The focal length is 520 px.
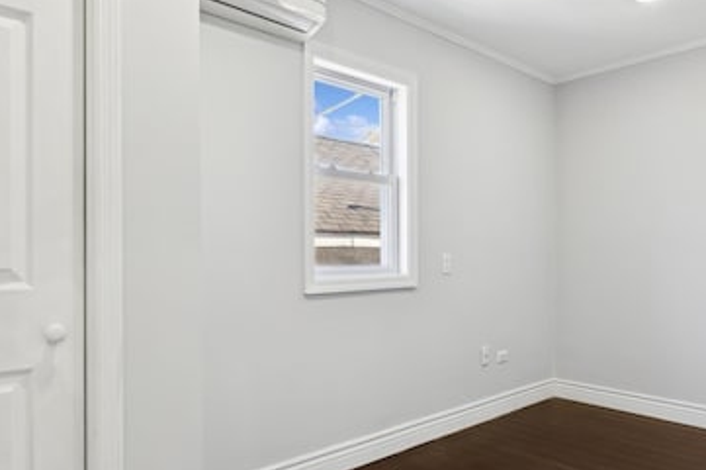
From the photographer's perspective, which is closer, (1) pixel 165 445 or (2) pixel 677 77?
(1) pixel 165 445

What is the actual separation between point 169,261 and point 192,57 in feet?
1.83

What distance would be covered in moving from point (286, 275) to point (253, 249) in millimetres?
222

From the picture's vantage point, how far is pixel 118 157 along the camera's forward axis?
123 cm

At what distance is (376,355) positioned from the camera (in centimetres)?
287

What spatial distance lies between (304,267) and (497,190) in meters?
1.78

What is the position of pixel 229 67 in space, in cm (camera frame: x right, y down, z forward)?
(-55, -73, 225)

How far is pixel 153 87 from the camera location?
131 centimetres

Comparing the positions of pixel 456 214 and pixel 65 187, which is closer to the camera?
pixel 65 187

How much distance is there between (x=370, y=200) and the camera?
3.05 metres

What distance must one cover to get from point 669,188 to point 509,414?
6.10 ft

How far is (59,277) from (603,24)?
11.0 ft

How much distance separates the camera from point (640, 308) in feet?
12.5

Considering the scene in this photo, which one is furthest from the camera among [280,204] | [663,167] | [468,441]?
[663,167]

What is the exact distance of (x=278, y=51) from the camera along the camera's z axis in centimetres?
243

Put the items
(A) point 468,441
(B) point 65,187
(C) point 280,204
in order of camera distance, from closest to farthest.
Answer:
(B) point 65,187, (C) point 280,204, (A) point 468,441

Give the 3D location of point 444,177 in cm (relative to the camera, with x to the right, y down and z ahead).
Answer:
(55, -36, 332)

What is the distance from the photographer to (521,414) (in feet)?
12.2

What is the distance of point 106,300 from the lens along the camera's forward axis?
3.96ft

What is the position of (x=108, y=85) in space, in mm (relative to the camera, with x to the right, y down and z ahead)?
(-598, -363, 1224)

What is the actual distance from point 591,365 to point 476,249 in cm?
138

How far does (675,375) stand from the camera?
3646mm

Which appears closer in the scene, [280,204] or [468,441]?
[280,204]
